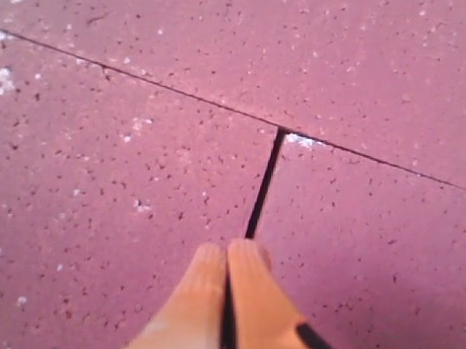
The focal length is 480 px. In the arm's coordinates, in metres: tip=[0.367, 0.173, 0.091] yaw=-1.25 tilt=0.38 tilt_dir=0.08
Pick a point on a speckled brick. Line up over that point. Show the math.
Speckled brick: at (416, 273)
Going straight down, the gripper lands at: (212, 237)
Gap right in the image ≈ 0.080 m
Gap up in the image ≈ -0.014 m
Image right, in the arm's axes = (cos(yaw), sin(yaw)) = (cos(-1.25), sin(-1.25)) = (0.315, -0.949)
Image up, in the arm's axes = (-sin(yaw), cos(yaw)) = (0.949, 0.315)
Move = gap right × image right + gap up × image up = 0.080 × (0.315, -0.949) + (-0.014) × (0.949, 0.315) = (0.012, -0.080) m
Goal = tip + move = (0.367, 0.173) + (0.012, -0.080) = (0.379, 0.093) m
Length of the move = √(0.012² + (-0.080)²) = 0.081 m
Lined up before the move (within 0.02 m)? 0.081 ≥ 0.02, so no
